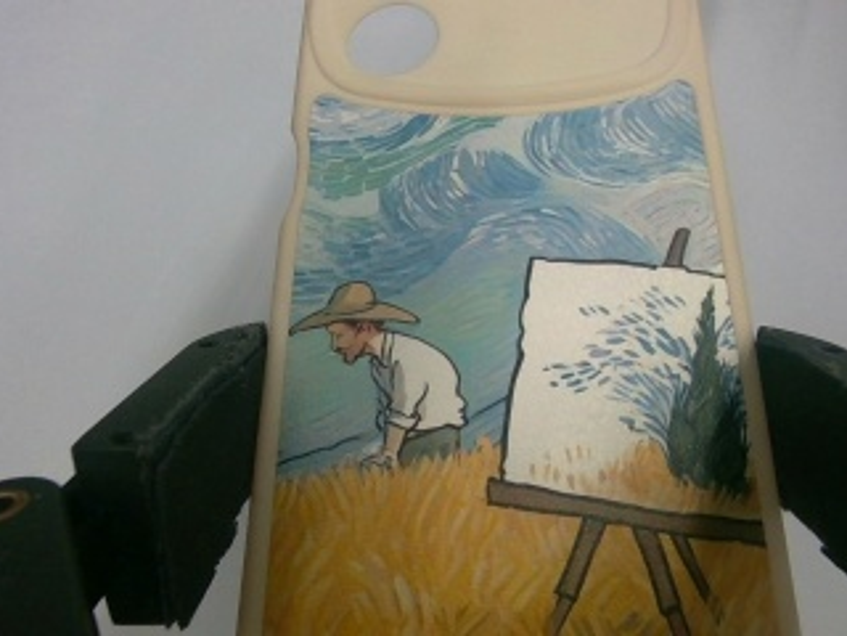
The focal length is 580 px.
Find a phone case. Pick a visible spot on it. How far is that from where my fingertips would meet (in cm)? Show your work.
Where the fingertips would meet: at (506, 356), depth ~ 11.4 cm
Phone case: at (514, 473), depth ~ 7.5 cm
Ahead = object depth - fingertip depth = 7.5 - 11.4 = -3.9 cm
Right of the fingertips ~ -0.2 cm
Down from the fingertips ~ 1.3 cm
Distance = sqrt(ahead**2 + right**2 + down**2) = sqrt((-3.9)**2 + (-0.2)**2 + 1.3**2) = 4.1 cm
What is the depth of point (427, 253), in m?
0.086
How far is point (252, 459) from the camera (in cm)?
7.9
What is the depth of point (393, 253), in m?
0.086
